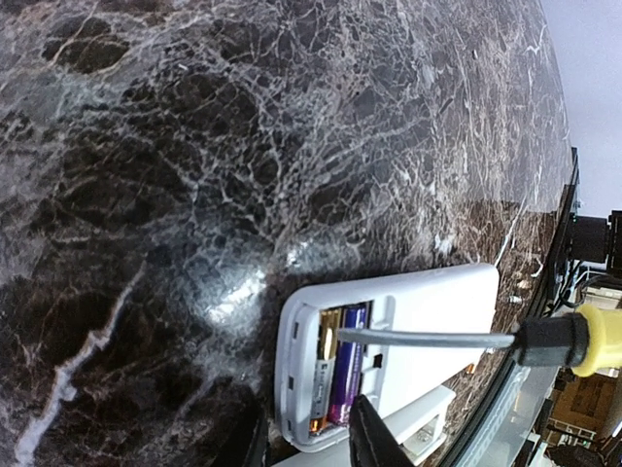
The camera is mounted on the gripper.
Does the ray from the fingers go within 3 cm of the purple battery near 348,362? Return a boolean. True
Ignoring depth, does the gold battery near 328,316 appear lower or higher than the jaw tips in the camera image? Higher
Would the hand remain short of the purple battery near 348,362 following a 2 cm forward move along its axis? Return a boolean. False
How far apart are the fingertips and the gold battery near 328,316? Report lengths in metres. 0.032
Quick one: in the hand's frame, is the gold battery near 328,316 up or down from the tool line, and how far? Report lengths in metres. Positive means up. 0.030
